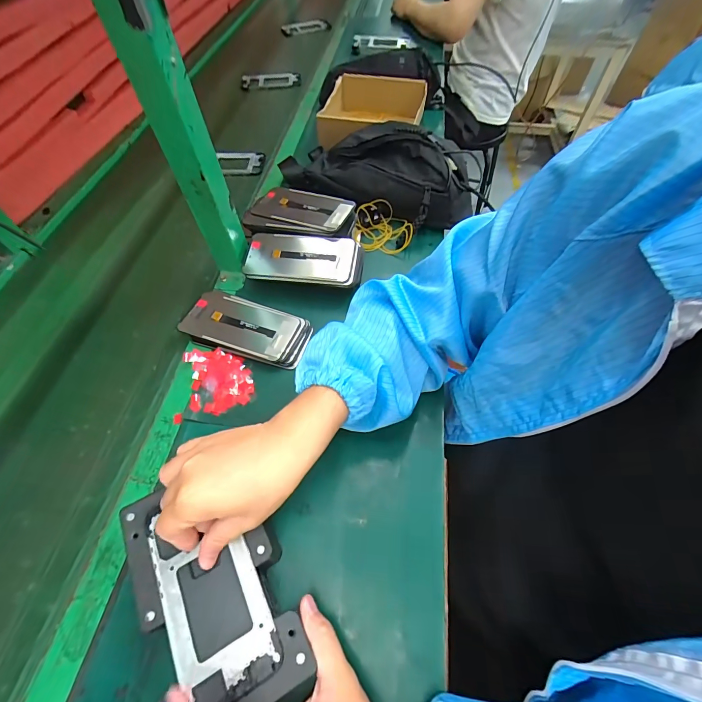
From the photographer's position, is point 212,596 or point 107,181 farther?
point 107,181

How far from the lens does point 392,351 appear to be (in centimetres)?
34.9

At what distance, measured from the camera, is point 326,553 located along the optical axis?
0.346 meters

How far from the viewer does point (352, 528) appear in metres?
0.359

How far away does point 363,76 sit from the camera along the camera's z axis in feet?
2.477

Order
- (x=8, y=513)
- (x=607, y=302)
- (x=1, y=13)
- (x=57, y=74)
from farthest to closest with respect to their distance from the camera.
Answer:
(x=57, y=74) > (x=1, y=13) > (x=8, y=513) > (x=607, y=302)

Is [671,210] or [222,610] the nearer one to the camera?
[671,210]

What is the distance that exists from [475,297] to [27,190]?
881 mm

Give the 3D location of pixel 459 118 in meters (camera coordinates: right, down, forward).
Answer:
(0.276, -0.594, 0.892)

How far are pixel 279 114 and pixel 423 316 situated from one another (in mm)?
920

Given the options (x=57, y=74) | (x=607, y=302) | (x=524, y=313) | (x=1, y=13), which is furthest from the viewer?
(x=57, y=74)

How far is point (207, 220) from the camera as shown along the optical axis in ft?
1.500

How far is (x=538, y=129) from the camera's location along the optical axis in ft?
7.026

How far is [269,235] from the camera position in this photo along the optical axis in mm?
523

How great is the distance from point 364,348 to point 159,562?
0.257 m

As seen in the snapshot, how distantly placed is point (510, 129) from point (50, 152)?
2231mm

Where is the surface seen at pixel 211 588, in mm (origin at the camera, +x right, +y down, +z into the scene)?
(-117, 199, 293)

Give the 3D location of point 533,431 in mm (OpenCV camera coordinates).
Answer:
(155, 68, 296)

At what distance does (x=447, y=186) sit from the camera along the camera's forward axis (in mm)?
545

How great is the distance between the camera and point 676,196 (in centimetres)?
20.1

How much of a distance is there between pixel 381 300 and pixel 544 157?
254.9 cm

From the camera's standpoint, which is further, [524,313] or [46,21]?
[46,21]

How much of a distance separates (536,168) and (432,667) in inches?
108.39
